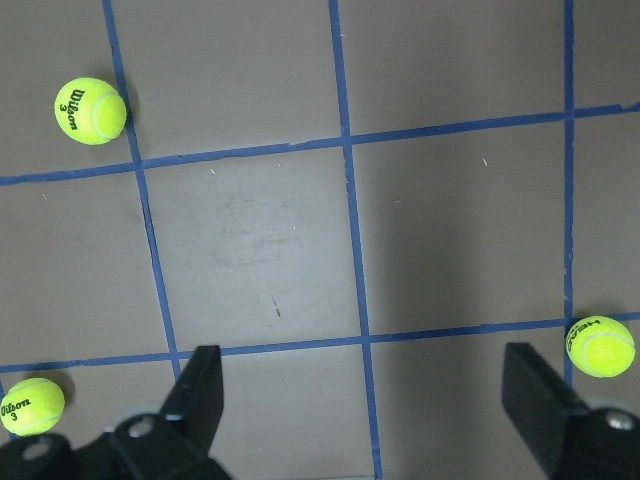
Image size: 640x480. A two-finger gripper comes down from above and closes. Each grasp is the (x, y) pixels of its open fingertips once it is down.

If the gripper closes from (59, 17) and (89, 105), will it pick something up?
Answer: No

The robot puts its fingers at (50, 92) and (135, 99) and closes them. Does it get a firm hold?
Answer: Yes

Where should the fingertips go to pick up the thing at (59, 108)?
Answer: [[92, 68], [94, 153]]

